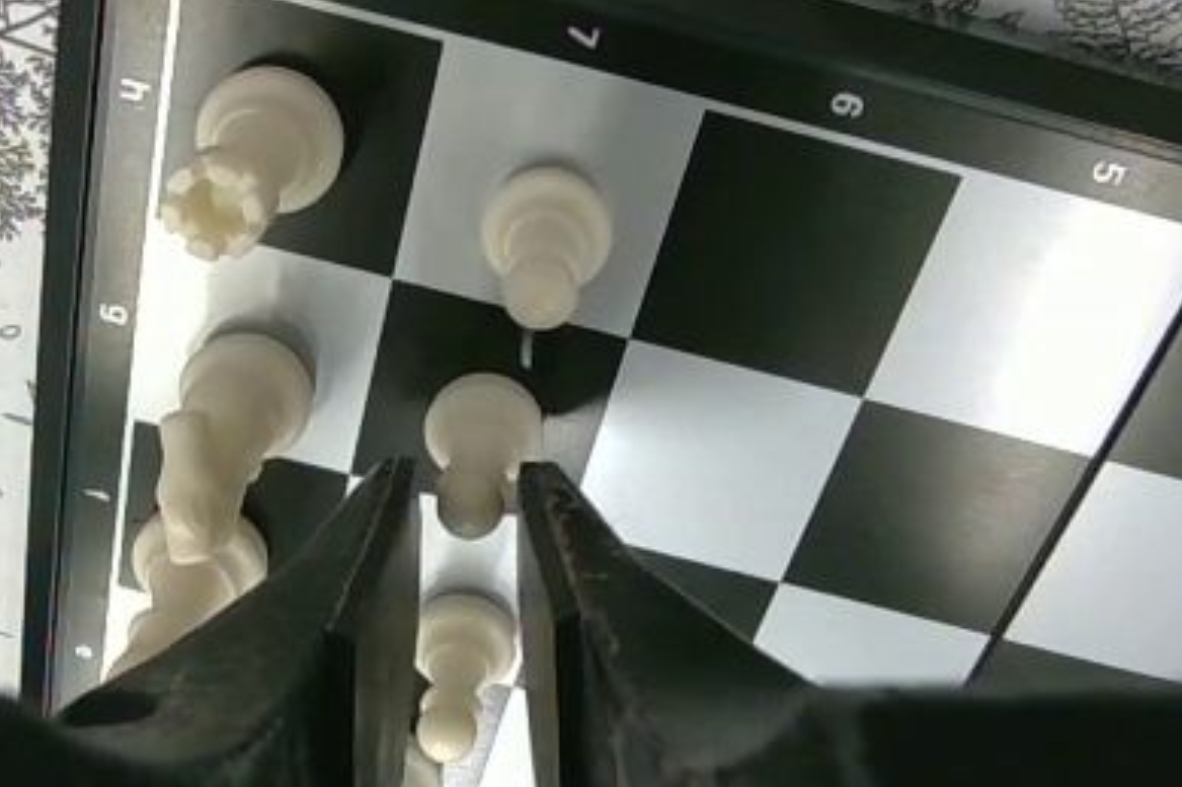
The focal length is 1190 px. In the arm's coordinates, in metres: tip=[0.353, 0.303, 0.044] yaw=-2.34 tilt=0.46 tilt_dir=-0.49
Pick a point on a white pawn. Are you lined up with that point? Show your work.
White pawn: pixel (484, 423)
Where the gripper would land: (460, 495)
Offset right in the picture: about 0.002 m
Offset up in the picture: about 0.006 m
Picture right, in the arm's axes = (cos(yaw), sin(yaw)) = (cos(-2.34), sin(-2.34)) = (-0.696, -0.718)
Picture up, in the arm's axes = (-sin(yaw), cos(yaw)) = (0.718, -0.696)
Move = offset right * picture right + offset up * picture up = 0.002 * (-0.696, -0.718) + 0.006 * (0.718, -0.696) = (0.003, -0.006) m
Goal = tip + move = (0.353, 0.303) + (0.003, -0.006) = (0.356, 0.297) m
Distance to move = sqrt(0.003^2 + (-0.006)^2) = 0.007 m
Lined up (within 0.02 m)? 0.007 < 0.02, so yes
